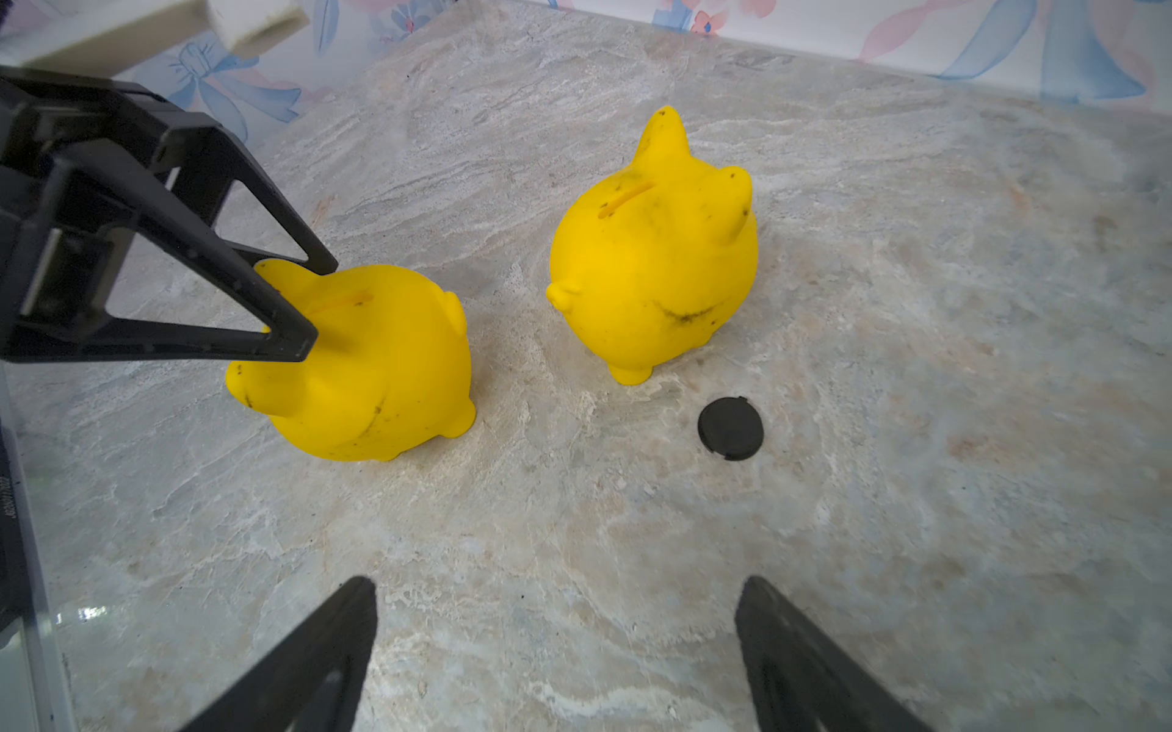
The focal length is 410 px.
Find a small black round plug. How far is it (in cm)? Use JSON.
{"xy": [730, 427], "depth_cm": 23.8}
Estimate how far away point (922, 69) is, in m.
0.367
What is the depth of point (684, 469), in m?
0.236
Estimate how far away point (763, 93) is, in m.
0.380
